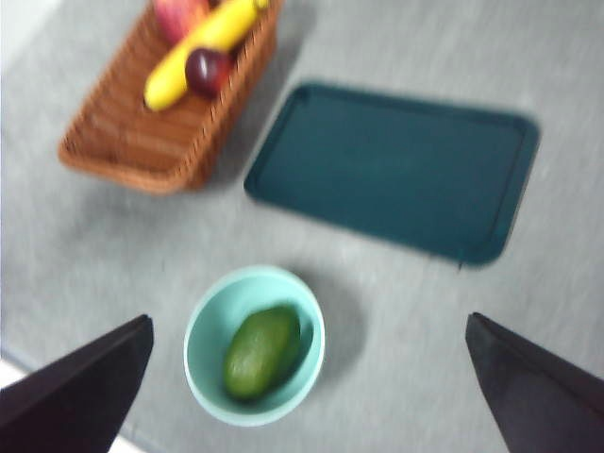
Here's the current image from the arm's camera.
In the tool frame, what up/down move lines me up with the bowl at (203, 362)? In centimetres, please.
In the gripper's own frame, the vertical correction needed to align with the bowl at (203, 362) is 16.5 centimetres down.
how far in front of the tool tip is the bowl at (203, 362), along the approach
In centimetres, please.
The bowl at (203, 362) lies ahead of the gripper tips, along the gripper axis, by 18.9 centimetres.
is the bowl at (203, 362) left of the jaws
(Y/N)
Y
